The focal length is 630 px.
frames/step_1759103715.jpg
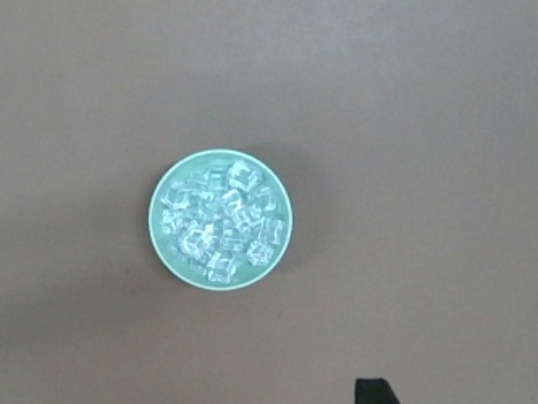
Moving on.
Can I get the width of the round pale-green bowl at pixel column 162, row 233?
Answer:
0.136 metres
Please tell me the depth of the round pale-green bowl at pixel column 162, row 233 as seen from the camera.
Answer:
0.600 metres
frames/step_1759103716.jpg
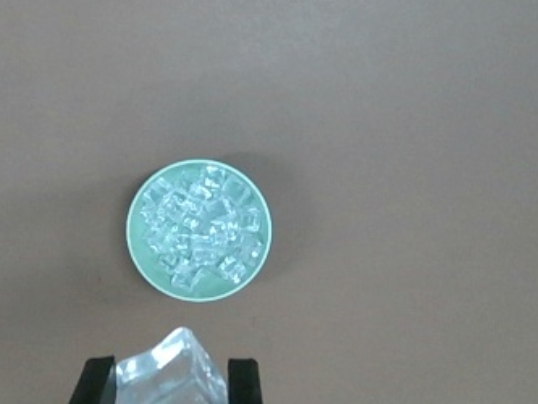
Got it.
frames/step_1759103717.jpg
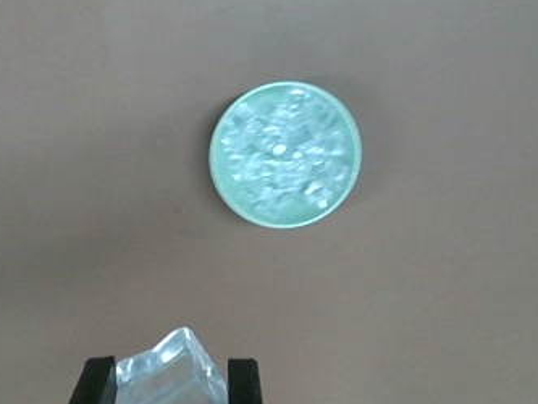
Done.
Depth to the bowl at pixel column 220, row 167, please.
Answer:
0.578 metres
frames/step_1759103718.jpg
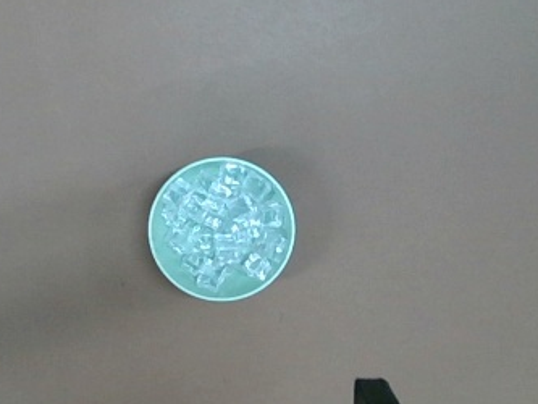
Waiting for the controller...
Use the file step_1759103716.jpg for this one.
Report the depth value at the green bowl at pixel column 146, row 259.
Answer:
0.591 metres
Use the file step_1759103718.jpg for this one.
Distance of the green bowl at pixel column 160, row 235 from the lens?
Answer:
0.586 metres
